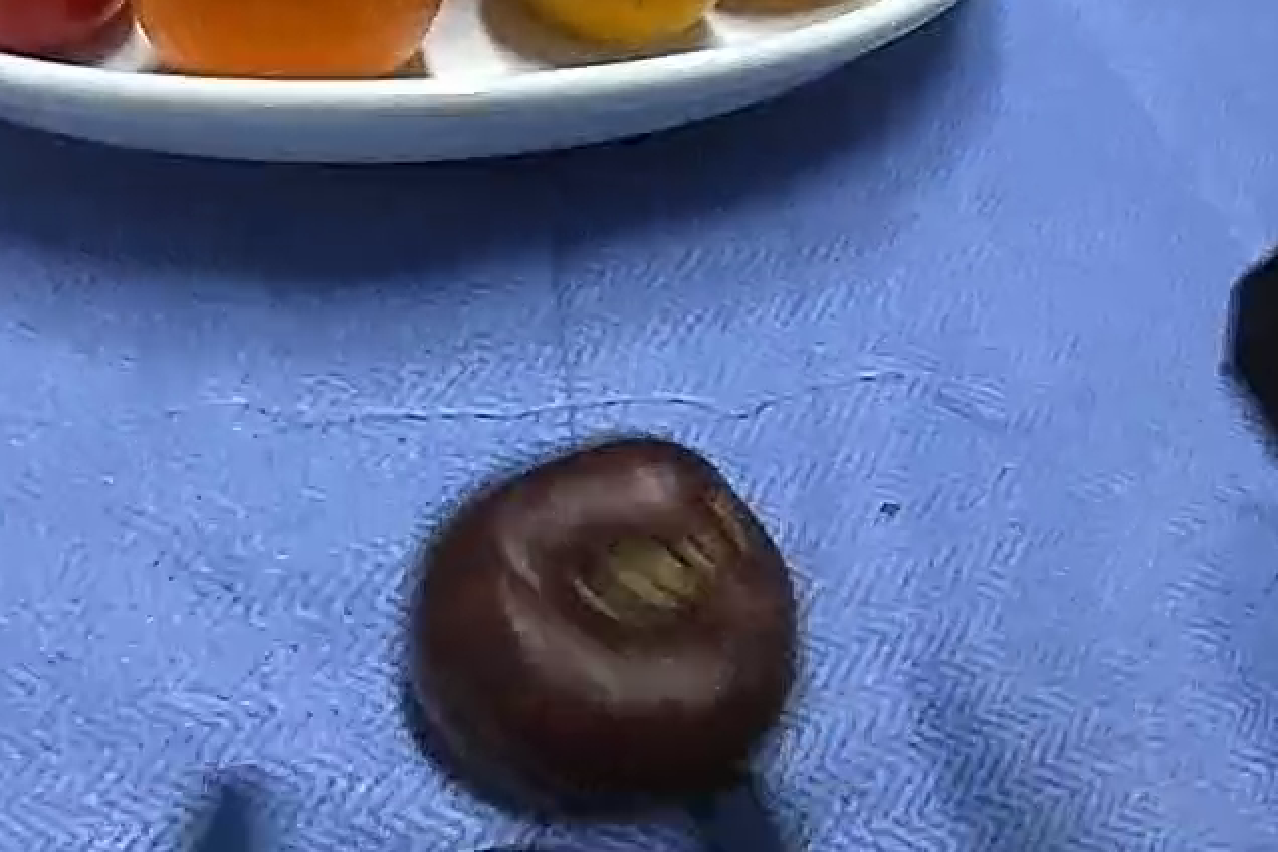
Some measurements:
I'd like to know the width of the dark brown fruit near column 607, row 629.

1.6 inches.

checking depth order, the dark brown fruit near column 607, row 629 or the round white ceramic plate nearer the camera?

The dark brown fruit.

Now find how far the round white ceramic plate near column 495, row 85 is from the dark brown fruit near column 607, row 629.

2.6 inches.

